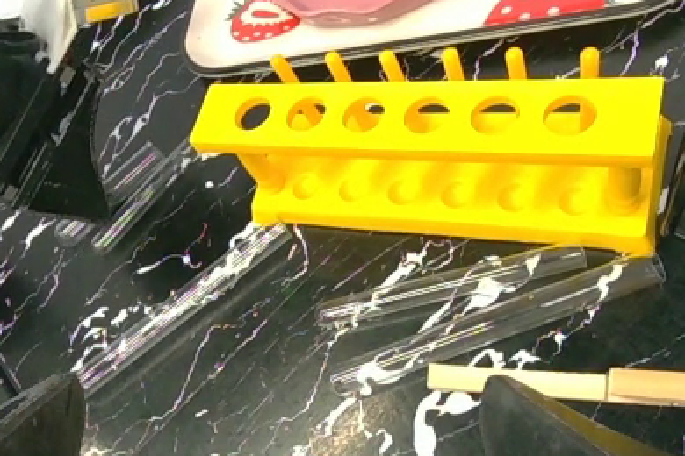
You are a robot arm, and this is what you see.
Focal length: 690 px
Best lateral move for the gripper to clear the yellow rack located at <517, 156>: left.
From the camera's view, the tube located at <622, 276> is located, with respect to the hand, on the right.
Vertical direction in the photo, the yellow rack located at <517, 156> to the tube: down.
